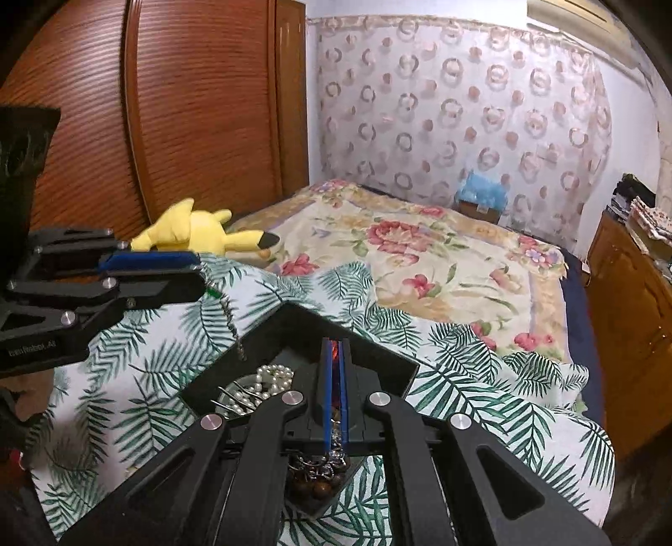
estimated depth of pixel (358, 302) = 62.3 centimeters
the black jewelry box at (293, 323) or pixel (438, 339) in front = The black jewelry box at (293, 323)
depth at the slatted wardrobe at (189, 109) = 70.0 centimeters
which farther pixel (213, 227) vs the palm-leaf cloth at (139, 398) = Pixel (213, 227)
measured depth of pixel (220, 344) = 26.0 centimeters
